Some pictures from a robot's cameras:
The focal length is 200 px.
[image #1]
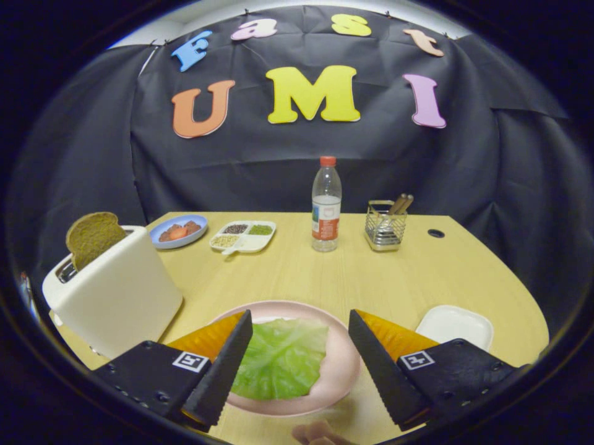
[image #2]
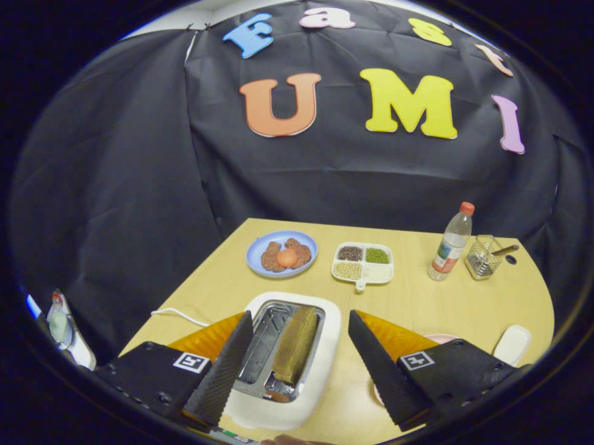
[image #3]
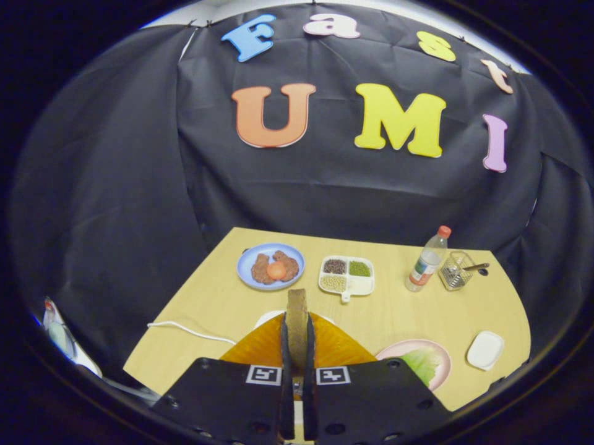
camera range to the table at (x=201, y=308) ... 44.0 cm.
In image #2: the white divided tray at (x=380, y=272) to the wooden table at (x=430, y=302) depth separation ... 10.3 cm.
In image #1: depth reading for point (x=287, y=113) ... 66.4 cm.
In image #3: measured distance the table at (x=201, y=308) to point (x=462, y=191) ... 107.9 cm.
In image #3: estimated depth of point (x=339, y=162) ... 70.0 cm.
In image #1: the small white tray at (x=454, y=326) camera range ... 19.4 cm.
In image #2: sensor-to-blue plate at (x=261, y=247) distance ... 60.0 cm.
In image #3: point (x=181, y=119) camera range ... 62.1 cm.
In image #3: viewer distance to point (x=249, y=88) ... 58.1 cm.
